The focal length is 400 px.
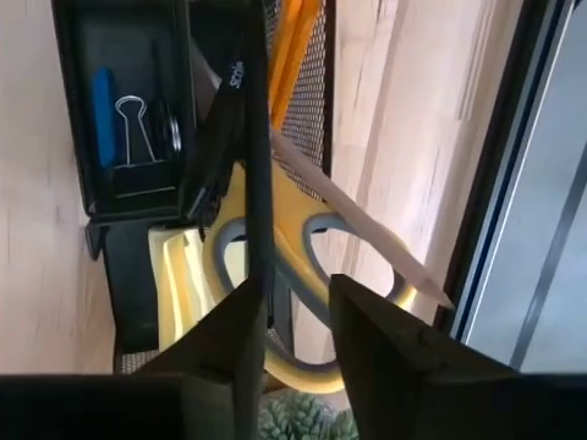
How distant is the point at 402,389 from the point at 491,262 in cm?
31.7

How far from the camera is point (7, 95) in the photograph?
0.630 ft

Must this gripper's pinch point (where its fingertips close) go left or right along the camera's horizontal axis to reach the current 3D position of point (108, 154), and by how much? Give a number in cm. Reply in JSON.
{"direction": "left", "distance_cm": 10.7}

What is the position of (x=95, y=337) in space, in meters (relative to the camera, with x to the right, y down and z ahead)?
(-0.127, 0.076, 0.244)

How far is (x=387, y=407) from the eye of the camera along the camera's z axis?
7.0 centimetres

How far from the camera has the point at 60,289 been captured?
0.750 ft

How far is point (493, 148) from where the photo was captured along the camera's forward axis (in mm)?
308

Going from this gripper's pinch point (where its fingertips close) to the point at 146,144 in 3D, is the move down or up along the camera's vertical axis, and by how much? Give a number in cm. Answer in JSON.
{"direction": "up", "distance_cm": 6.2}

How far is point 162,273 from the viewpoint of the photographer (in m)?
0.246

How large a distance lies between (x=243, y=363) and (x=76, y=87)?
7.75 inches

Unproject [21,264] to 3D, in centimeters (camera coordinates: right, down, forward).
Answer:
(-15.7, 2.6, 21.7)

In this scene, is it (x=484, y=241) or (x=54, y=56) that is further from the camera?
(x=484, y=241)

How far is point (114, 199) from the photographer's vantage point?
22.5cm

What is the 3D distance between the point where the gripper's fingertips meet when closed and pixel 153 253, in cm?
16.1

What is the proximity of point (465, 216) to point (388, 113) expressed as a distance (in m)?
0.109

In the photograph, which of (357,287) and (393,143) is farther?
(393,143)

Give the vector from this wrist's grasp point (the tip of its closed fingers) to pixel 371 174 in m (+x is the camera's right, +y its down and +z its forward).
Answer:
(0.050, -0.050, 0.169)

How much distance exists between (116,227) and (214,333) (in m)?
0.186

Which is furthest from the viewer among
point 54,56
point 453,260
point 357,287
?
point 453,260

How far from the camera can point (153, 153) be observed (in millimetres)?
226

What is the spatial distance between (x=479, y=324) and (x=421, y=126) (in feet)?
0.630

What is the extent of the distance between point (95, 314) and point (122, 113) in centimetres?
12.5

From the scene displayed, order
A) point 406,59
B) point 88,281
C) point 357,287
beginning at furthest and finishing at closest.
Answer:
1. point 406,59
2. point 88,281
3. point 357,287

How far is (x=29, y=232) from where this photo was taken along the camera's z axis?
21.4cm

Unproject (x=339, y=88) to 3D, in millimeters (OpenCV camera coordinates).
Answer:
(28, -83, 253)

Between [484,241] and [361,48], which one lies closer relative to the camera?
[361,48]

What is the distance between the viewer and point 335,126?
260 millimetres
